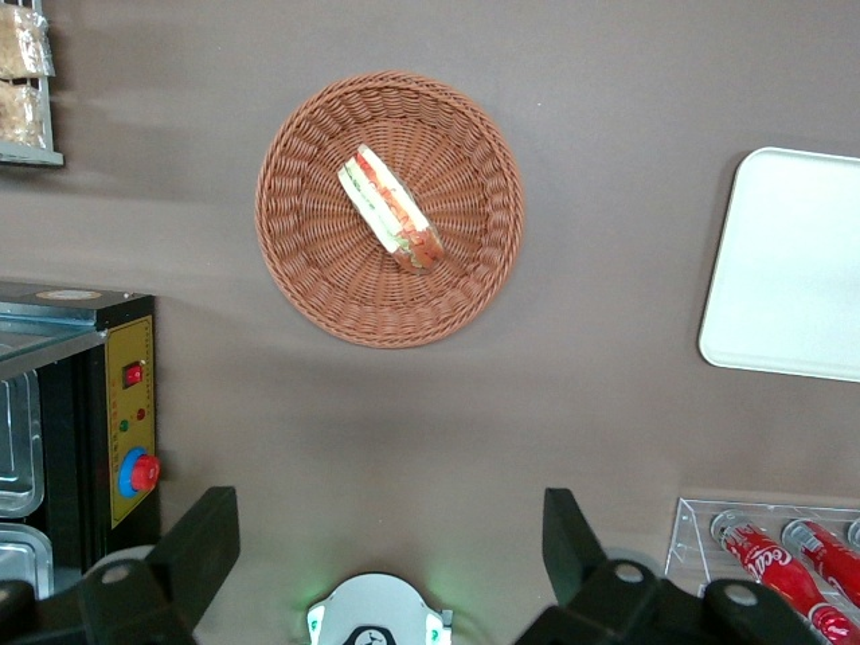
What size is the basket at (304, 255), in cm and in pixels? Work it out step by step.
Actual span ≈ 29.6 cm
Edge pixels: (389, 71), (389, 348)
Span in pixels = 348 - 71 = 277 px
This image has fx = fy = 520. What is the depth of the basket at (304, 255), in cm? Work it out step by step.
Depth = focal length × actual span / span in pixels = 520 × 29.6 / 277 = 55.6 cm
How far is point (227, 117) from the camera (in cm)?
59.8
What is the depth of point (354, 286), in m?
0.626
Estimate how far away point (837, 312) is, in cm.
64.7
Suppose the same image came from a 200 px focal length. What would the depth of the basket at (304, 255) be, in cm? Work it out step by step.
Depth = focal length × actual span / span in pixels = 200 × 29.6 / 277 = 21.4 cm
